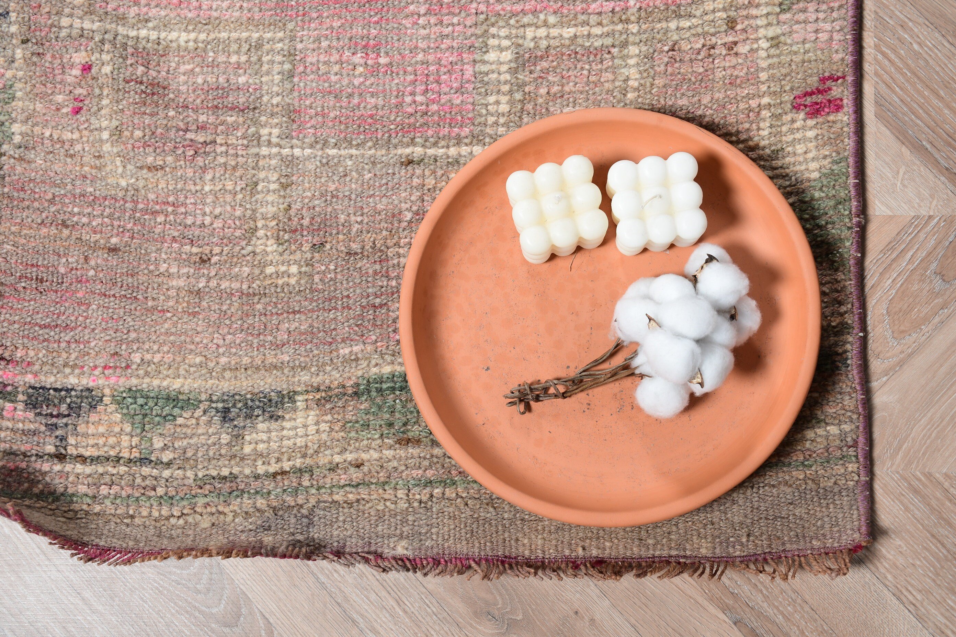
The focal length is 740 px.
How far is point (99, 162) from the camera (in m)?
0.502
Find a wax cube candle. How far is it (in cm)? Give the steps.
Location: (556, 208)
Edge pixels: (545, 261), (569, 157)
Apparent size = √((569 − 545)² + (261 − 157)²) = 107 px
Actual size ≈ 6.2 cm
Depth = focal length × actual size / apparent size = 740 × 6.2 / 107 = 42.9 cm
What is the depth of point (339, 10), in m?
0.499
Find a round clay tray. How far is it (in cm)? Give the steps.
Location: (571, 324)
Edge pixels: (399, 315), (815, 349)
Apparent size = √((815 − 399)² + (349 − 315)²) = 417 px
Actual size ≈ 25.2 cm
Depth = focal length × actual size / apparent size = 740 × 25.2 / 417 = 44.7 cm
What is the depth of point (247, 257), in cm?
49.4
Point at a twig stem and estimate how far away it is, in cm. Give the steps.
Location: (573, 381)
Edge pixels: (508, 403), (637, 353)
Apparent size = √((637 − 508)² + (403 − 353)²) = 138 px
Actual size ≈ 8.2 cm
Depth = focal length × actual size / apparent size = 740 × 8.2 / 138 = 44.0 cm
